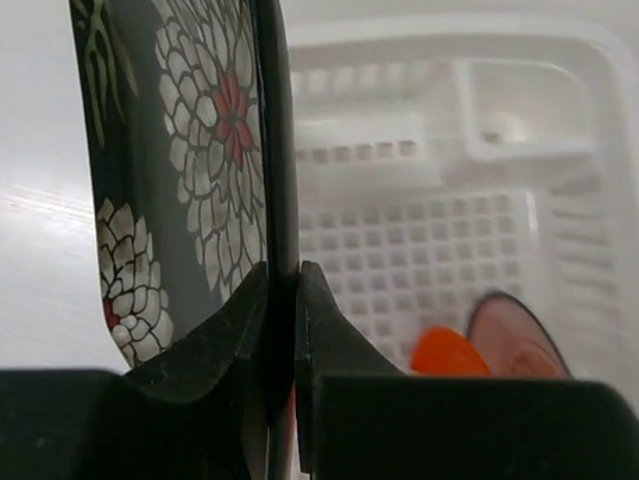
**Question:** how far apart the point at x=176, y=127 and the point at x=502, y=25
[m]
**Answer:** They're about 0.28 meters apart.

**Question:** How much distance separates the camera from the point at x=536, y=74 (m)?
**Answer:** The camera is 0.42 meters from the point at x=536, y=74.

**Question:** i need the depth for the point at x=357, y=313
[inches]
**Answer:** 20 inches or so.

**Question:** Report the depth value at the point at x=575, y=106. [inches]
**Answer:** It's roughly 17 inches from the lens.

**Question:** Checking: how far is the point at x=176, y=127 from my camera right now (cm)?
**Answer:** The depth is 20 centimeters.

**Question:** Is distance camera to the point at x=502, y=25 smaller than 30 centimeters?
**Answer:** no

